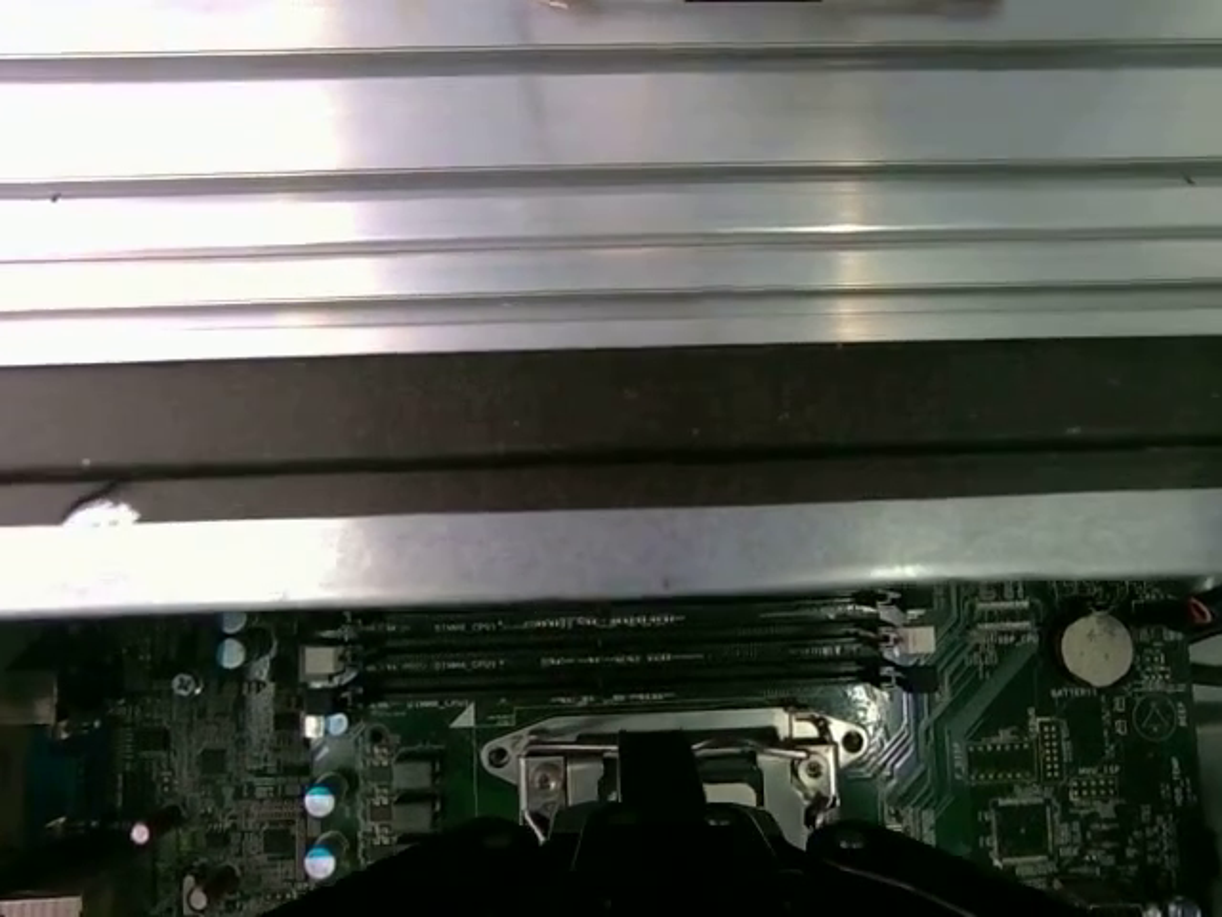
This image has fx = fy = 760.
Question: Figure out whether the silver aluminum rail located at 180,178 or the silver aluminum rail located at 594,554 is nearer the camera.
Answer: silver aluminum rail located at 594,554

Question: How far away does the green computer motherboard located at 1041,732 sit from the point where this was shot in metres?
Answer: 0.203

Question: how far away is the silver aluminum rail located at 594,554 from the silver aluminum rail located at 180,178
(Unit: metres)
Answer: 0.239

